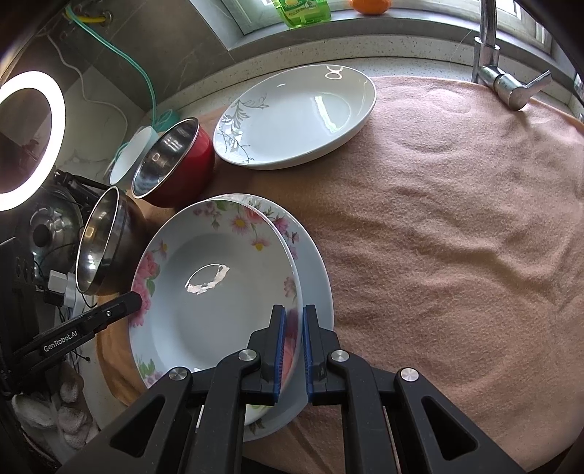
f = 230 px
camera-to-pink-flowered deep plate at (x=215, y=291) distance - 177 millimetres.
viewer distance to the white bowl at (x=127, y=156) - 284 millimetres.
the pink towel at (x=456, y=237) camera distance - 130 millimetres.
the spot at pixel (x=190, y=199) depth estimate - 223 millimetres.
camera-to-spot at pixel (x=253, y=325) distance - 154 millimetres.
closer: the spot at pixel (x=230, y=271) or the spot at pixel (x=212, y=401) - The spot at pixel (x=212, y=401).
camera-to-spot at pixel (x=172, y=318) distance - 182 millimetres.
